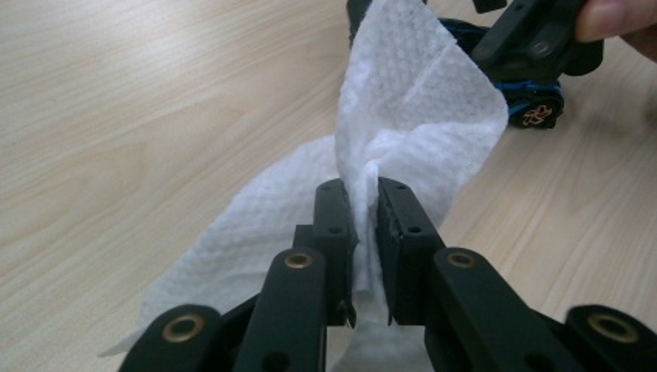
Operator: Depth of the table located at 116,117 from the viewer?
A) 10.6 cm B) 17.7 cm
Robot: B)
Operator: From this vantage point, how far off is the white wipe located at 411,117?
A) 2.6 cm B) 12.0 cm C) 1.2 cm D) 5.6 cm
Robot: B)
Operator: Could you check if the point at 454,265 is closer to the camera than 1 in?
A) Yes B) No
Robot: B)
